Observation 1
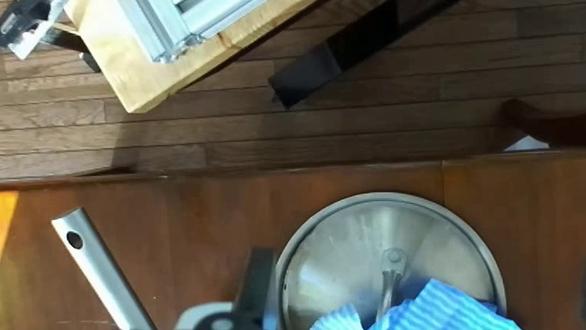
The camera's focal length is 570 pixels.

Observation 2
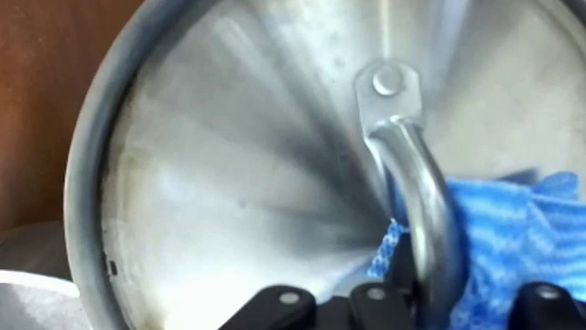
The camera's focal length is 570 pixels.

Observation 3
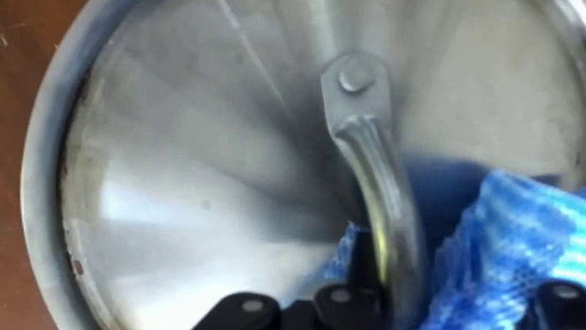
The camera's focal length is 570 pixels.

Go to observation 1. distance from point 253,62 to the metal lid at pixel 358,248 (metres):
0.94
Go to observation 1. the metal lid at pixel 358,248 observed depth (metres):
0.47
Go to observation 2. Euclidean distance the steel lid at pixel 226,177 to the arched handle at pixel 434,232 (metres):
0.07
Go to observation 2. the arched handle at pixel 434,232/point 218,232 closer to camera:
arched handle at pixel 434,232
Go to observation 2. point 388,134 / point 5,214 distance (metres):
0.22
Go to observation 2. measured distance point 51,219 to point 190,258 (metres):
0.13
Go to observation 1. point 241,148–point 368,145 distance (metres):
0.30
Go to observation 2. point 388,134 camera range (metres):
0.15
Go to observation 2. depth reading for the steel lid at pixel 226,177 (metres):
0.18
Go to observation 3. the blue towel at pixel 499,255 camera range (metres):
0.15
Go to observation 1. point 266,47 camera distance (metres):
1.33
